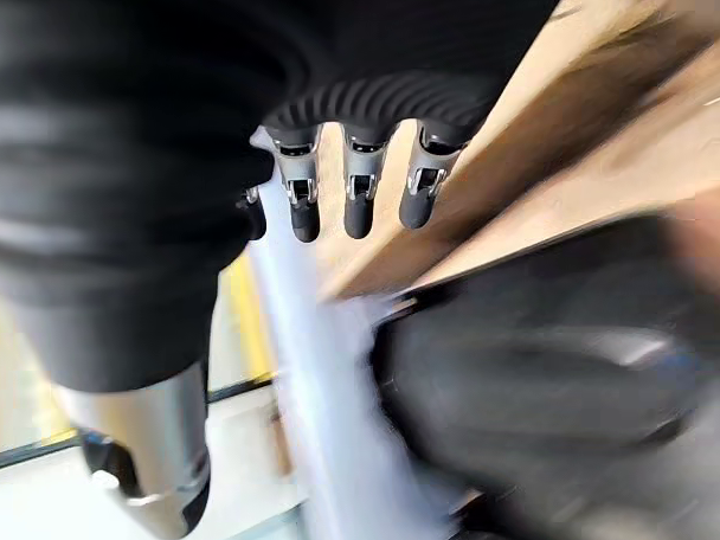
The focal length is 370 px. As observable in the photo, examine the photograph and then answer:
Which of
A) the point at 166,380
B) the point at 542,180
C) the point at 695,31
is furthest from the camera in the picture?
the point at 542,180

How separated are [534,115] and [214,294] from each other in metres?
0.119

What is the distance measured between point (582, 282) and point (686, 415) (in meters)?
0.056

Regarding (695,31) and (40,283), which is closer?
(40,283)

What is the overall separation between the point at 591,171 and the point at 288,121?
0.408 ft

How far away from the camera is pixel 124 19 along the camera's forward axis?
37 millimetres

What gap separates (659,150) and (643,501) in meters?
0.120

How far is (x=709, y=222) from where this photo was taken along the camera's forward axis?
0.121 m

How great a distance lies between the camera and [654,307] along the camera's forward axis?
0.137 m

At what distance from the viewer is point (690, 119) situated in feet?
0.391

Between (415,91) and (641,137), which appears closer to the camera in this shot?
(415,91)

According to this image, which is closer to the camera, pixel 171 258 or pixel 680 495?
pixel 171 258

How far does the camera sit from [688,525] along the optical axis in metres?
0.122

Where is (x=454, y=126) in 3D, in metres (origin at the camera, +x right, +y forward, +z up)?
(0.021, 0.088, 0.032)

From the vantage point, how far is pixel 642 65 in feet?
0.407

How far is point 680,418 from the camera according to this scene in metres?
0.129

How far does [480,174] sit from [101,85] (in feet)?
0.462

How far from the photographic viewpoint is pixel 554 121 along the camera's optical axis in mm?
136

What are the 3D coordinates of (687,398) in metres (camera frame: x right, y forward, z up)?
(0.108, 0.128, -0.043)

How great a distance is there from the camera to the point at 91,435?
0.057 m

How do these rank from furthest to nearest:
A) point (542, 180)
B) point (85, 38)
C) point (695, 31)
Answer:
point (542, 180) > point (695, 31) > point (85, 38)

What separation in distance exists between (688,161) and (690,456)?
0.308ft

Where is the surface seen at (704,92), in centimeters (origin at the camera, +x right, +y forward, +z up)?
(10.1, 11.8, 5.2)
